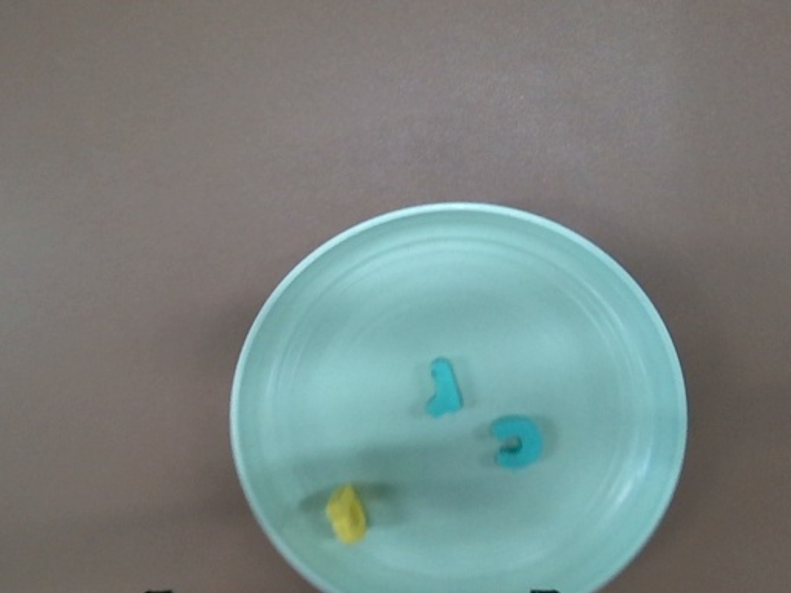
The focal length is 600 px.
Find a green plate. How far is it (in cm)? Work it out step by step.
Location: (343, 325)
Endpoints: (230, 418), (686, 418)
Size in pixels = 686 - 230 = 456 px
Physical size ≈ 19.4 cm
Distance from the camera = focal length · physical size / size in pixels = 600 · 19.4 / 456 = 25.5 cm
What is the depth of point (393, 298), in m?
0.261
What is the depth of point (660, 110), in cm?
24.2
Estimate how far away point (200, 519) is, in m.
0.305
